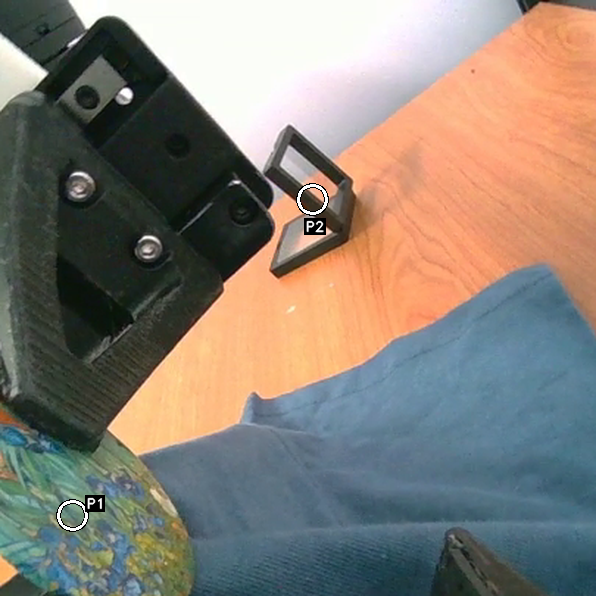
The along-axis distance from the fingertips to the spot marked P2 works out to 13.3in.
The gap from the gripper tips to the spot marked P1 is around 1.4in.
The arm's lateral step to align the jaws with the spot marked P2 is 0.9in to the right.
